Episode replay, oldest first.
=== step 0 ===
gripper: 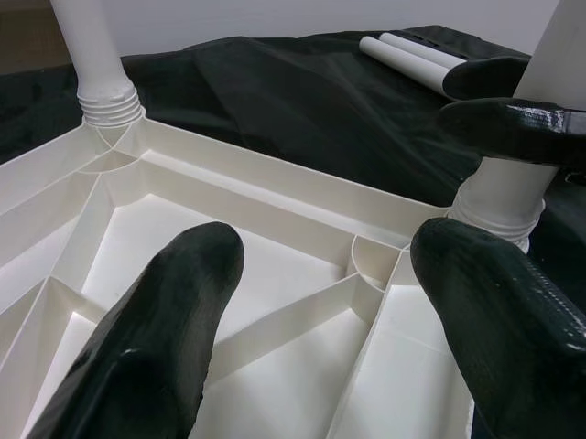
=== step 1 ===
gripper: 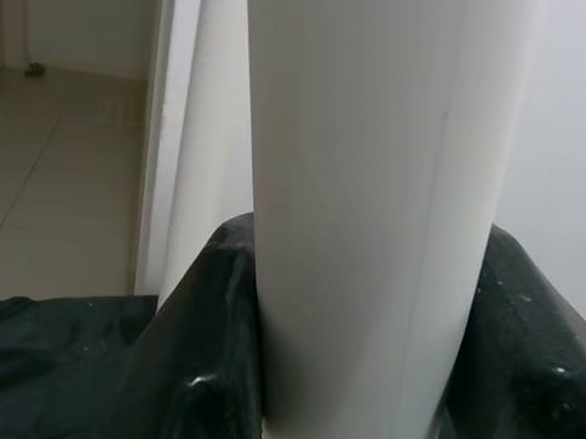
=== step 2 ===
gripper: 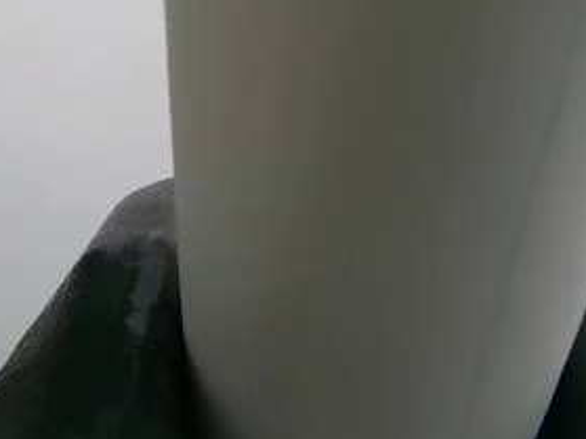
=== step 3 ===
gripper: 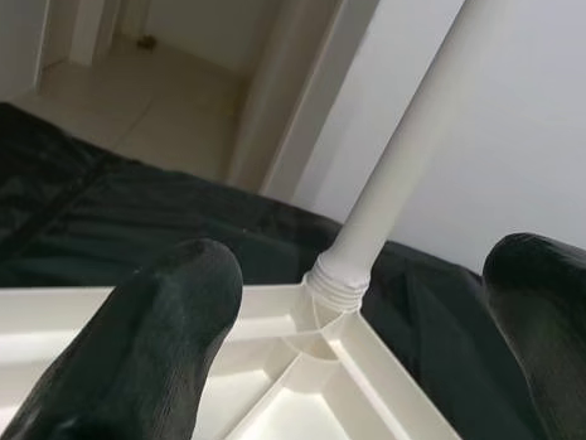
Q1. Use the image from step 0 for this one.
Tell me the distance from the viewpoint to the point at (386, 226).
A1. 26.2 centimeters, roughly.

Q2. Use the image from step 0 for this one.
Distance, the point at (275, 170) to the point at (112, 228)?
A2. Looks like 12.7 centimeters.

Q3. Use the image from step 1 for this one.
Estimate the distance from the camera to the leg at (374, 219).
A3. The leg at (374, 219) sits about 5.6 centimeters away.

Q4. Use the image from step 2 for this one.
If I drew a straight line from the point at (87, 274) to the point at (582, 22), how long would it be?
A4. Somewhere around 4.1 centimeters.

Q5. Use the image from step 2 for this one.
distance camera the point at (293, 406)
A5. Looks like 6.2 centimeters.

